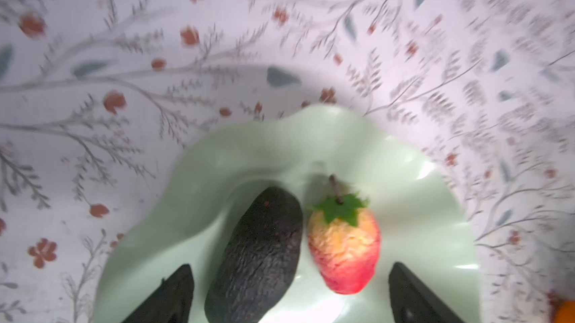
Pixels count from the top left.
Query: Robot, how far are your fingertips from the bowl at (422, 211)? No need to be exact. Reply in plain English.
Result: It measures 116 millimeters.
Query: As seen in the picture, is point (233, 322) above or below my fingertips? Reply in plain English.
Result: In the picture, point (233, 322) is below the fingertips.
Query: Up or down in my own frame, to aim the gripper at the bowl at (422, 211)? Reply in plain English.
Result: You'd move down.
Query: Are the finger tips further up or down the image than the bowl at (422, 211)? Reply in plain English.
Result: In the image, the finger tips appear further down.
